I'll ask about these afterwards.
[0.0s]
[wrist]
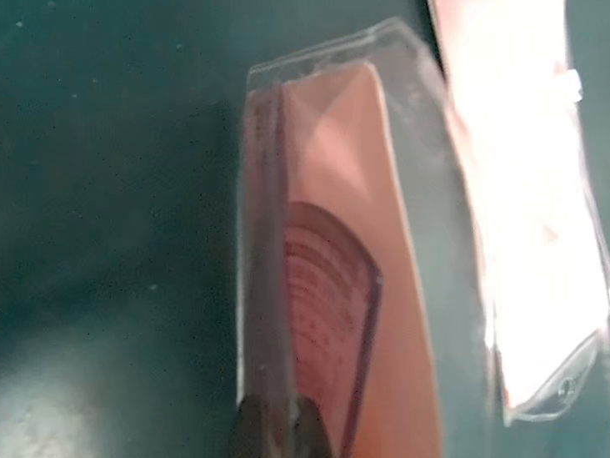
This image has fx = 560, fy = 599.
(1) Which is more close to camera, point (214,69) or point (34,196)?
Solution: Point (34,196)
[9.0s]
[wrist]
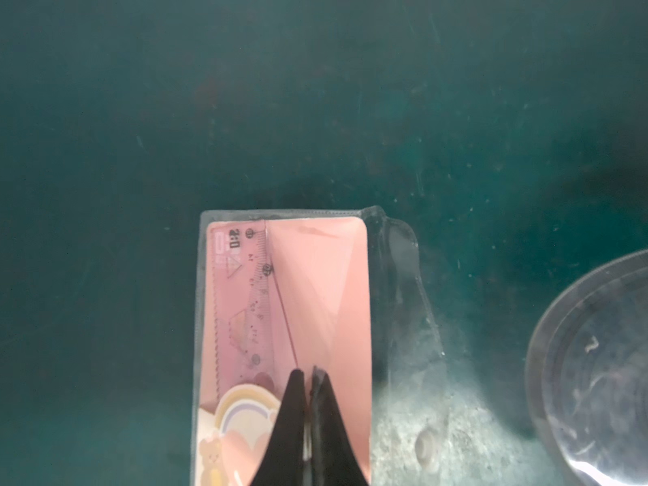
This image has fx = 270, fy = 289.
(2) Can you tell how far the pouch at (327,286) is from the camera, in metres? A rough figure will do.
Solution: 0.10 m
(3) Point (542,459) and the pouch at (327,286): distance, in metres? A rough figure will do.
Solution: 0.12 m
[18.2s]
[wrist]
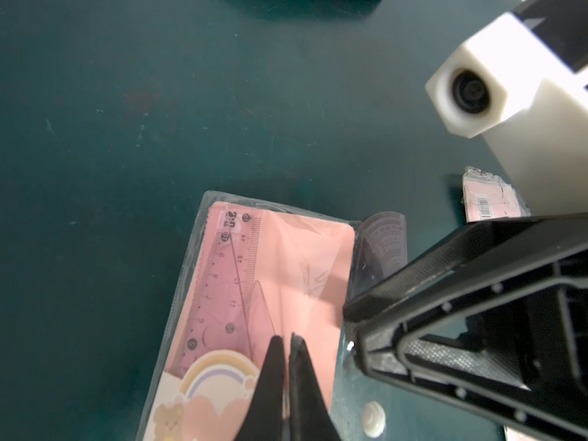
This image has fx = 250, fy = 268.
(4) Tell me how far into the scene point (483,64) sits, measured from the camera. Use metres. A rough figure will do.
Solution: 0.09 m
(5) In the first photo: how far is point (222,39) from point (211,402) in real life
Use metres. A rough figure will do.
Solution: 0.09 m
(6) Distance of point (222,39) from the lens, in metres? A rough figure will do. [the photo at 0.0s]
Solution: 0.14 m
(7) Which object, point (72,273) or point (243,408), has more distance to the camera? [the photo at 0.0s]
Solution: Point (72,273)
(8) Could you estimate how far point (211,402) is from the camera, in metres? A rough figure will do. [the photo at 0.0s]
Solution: 0.15 m
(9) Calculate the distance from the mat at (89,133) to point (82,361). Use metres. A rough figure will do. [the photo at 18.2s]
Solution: 0.10 m
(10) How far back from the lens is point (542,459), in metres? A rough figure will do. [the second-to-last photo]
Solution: 0.12 m
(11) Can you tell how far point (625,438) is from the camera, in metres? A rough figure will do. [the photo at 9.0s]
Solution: 0.13 m
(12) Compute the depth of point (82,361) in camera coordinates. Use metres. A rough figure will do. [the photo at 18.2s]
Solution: 0.10 m
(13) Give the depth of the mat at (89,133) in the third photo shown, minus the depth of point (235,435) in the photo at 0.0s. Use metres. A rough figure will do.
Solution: 0.03 m
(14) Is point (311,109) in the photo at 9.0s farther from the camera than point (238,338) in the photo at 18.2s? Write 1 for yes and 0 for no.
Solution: 1
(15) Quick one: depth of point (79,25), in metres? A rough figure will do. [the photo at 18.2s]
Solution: 0.12 m
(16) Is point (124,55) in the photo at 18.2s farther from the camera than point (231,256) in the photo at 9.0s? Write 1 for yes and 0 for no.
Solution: 1
